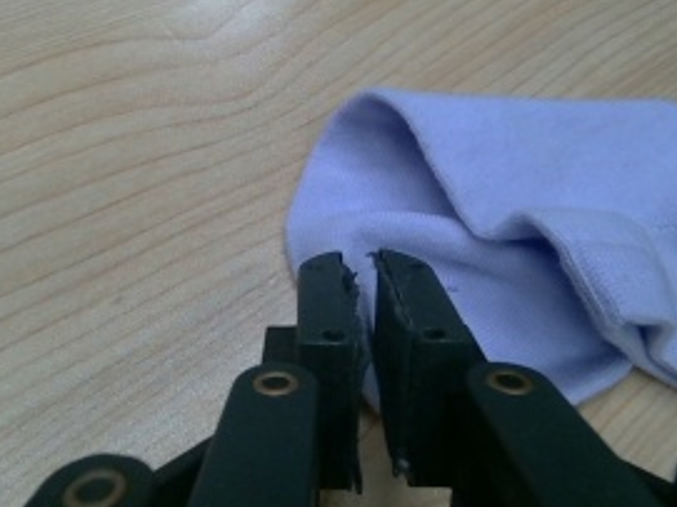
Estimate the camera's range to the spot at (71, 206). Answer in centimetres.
~11.8 cm
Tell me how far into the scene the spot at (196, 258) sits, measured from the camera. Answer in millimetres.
~116 mm
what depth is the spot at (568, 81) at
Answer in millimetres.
~161 mm
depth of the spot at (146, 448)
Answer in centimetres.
~9.6 cm
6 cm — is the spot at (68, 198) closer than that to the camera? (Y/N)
N
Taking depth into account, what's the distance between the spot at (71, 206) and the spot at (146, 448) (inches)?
~2.2 in
